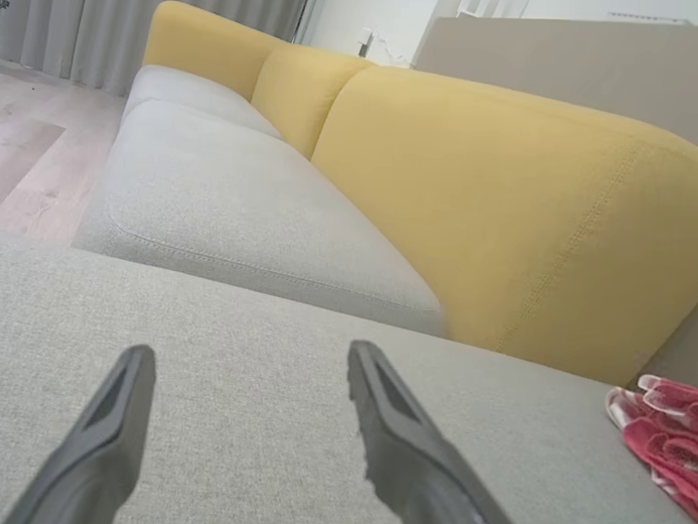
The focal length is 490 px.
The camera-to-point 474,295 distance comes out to 84.1 cm.
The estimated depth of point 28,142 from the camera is 172.2 cm.
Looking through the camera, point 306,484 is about 26.1 cm away.
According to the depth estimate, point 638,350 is 85.5 cm from the camera.
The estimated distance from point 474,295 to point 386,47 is 163.2 cm.
